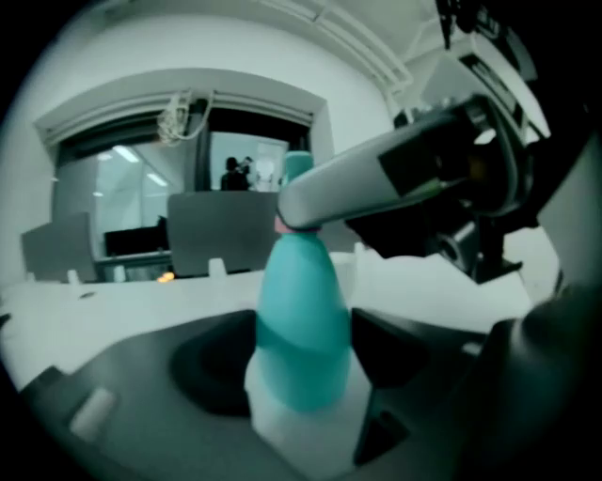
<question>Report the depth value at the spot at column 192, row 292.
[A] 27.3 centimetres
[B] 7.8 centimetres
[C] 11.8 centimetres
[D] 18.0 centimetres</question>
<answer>A</answer>
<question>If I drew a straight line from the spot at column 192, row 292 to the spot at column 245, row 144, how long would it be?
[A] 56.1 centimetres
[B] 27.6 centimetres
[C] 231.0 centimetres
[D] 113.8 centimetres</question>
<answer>D</answer>
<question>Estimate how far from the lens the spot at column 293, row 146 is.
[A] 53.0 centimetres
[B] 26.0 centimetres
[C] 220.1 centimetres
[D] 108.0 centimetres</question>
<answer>D</answer>
